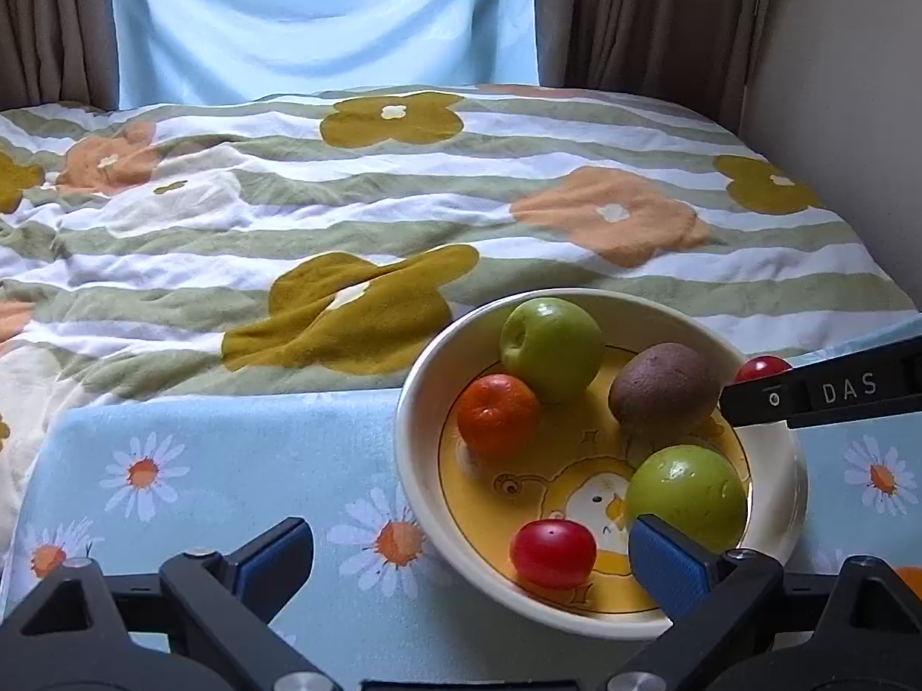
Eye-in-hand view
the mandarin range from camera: 25.6 cm.
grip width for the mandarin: 3.9 cm.
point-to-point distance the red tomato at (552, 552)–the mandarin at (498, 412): 7.0 cm.
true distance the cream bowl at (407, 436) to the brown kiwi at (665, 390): 12.5 cm.
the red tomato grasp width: 3.5 cm.
